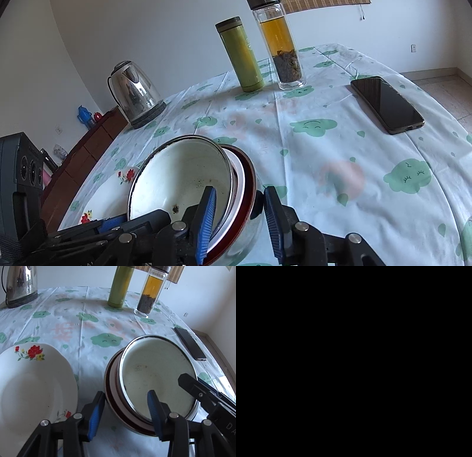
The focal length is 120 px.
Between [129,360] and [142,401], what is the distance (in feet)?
0.189

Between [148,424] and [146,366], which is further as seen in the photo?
[146,366]

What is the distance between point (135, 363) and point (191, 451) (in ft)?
0.621

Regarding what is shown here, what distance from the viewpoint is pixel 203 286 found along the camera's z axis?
148.7cm

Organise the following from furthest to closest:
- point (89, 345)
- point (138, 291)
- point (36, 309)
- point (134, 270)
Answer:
1. point (138, 291)
2. point (134, 270)
3. point (36, 309)
4. point (89, 345)

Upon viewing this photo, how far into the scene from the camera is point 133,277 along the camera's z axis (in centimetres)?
139.9

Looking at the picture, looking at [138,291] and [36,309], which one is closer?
[36,309]

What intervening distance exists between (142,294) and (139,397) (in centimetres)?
34.6

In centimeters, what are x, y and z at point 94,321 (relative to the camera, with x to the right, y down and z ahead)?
(-6.4, -10.8, 29.8)

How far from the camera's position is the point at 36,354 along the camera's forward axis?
5.94 inches

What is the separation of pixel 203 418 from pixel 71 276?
1.841 meters

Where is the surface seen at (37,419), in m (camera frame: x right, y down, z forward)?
(-0.108, 0.074, 0.112)

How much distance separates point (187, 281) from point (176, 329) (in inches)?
77.22

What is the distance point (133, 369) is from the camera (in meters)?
0.154

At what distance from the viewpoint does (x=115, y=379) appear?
0.113 meters

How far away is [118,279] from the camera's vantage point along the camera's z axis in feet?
1.050

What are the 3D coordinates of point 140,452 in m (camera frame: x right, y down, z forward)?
(0.029, 0.128, 0.124)

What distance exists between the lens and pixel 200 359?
305mm

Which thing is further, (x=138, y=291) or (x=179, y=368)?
(x=138, y=291)

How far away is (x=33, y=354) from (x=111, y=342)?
0.164m

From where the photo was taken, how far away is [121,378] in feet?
0.341

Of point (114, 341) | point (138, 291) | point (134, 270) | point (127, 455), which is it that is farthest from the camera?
point (138, 291)

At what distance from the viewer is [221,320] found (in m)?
2.028
